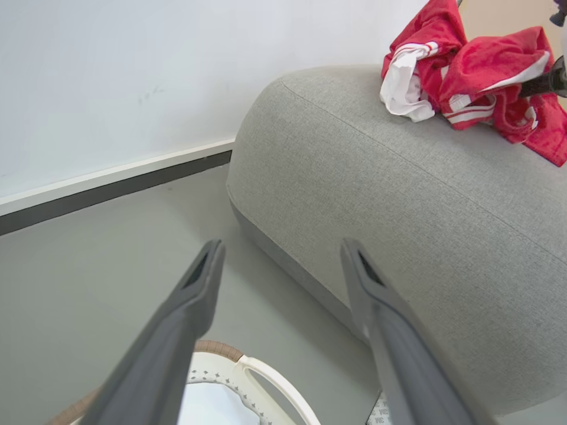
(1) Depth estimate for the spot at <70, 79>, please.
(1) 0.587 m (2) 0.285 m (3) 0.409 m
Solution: (3) 0.409 m
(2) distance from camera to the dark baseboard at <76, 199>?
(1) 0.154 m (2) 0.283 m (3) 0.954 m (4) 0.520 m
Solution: (4) 0.520 m
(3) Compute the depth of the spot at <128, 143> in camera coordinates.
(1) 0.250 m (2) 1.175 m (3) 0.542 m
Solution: (3) 0.542 m
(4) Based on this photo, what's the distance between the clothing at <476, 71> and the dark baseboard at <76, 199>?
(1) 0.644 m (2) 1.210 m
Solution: (1) 0.644 m
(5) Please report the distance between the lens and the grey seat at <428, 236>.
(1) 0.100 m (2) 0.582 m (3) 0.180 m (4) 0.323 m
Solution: (4) 0.323 m
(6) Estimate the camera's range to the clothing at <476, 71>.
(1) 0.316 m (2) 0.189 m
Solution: (1) 0.316 m
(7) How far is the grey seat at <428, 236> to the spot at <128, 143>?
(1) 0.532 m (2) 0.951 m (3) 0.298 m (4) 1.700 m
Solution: (1) 0.532 m
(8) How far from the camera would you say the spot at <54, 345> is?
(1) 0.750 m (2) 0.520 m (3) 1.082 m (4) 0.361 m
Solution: (4) 0.361 m
